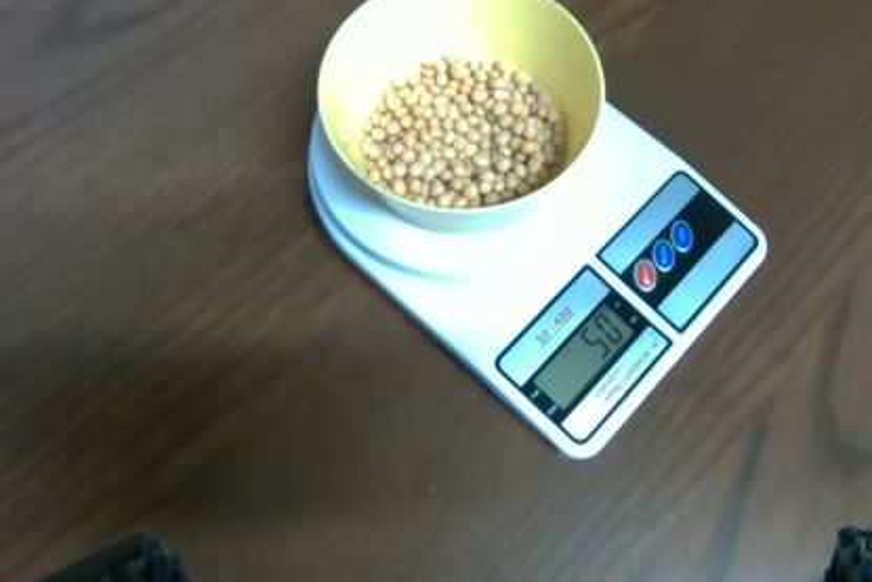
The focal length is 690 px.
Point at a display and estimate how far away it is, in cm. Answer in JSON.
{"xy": [599, 339], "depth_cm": 31.7}
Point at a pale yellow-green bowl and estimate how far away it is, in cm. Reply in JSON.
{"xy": [459, 13], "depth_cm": 31.4}
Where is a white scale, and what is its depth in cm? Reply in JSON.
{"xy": [572, 297], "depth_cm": 32.0}
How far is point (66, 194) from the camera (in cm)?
35.0
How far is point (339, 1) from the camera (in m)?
0.399
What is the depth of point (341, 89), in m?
0.298
